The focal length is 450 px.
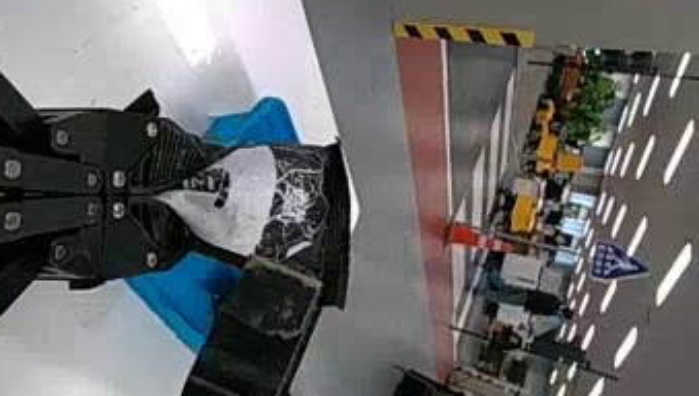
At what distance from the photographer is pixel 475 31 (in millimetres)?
2437

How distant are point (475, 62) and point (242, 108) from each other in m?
4.545

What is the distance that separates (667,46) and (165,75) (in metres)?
2.419

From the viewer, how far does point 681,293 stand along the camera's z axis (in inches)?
202.13

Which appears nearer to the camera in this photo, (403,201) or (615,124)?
(403,201)

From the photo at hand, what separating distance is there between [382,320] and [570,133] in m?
8.646

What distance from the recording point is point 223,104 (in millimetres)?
498

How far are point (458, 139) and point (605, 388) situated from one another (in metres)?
5.111

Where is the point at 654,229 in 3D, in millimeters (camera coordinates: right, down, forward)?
(4543, 477, 6626)

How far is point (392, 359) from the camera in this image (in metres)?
4.327

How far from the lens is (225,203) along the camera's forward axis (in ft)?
0.590

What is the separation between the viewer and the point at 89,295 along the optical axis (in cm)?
39.9

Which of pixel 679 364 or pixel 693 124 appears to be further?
pixel 693 124

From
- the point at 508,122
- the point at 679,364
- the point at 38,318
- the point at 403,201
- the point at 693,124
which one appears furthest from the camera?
the point at 508,122

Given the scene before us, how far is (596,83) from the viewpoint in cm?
997.0

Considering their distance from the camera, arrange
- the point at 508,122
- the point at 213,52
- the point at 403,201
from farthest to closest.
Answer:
the point at 508,122
the point at 403,201
the point at 213,52

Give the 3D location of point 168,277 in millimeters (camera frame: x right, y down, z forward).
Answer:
(-186, 81, 455)

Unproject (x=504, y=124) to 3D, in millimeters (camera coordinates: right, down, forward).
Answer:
(2504, -1190, 7233)

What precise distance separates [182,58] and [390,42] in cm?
243.9

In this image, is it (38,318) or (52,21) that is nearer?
(52,21)

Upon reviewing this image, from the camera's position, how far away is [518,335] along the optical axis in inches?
339.03

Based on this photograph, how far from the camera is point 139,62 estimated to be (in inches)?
15.57

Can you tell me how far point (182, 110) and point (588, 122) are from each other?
37.490 ft
